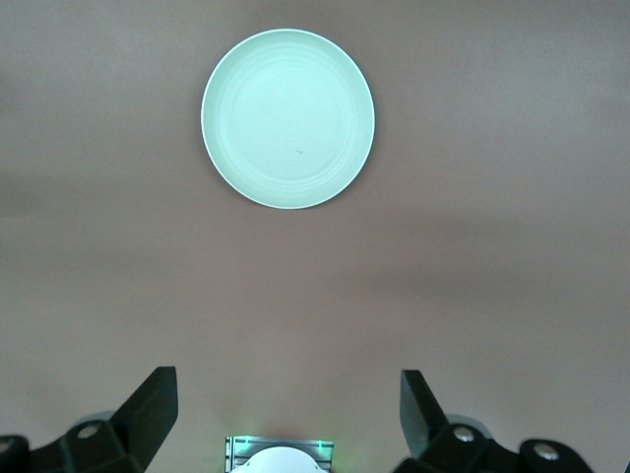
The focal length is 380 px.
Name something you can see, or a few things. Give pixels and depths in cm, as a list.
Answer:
- green plate (287,118): 51.4 cm

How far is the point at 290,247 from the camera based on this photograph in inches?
22.52

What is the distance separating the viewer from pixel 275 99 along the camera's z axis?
0.506 metres

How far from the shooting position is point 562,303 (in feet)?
2.005

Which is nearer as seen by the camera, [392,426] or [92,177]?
[92,177]

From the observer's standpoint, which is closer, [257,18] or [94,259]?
[257,18]

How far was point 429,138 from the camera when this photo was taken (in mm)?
530

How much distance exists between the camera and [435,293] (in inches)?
23.63

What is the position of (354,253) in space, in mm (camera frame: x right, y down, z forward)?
(56, 24, 577)

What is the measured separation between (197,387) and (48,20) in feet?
1.867

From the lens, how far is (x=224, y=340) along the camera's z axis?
2.020 ft

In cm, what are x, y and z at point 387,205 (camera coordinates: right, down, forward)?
(10.2, -4.8, 55.7)

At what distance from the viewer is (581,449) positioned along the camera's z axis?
27.58 inches

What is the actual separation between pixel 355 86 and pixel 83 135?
37.6cm

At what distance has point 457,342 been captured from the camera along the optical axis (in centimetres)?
62.7

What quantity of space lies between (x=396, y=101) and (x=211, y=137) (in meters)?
0.253

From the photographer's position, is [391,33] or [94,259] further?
[94,259]

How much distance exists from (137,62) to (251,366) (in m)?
0.479
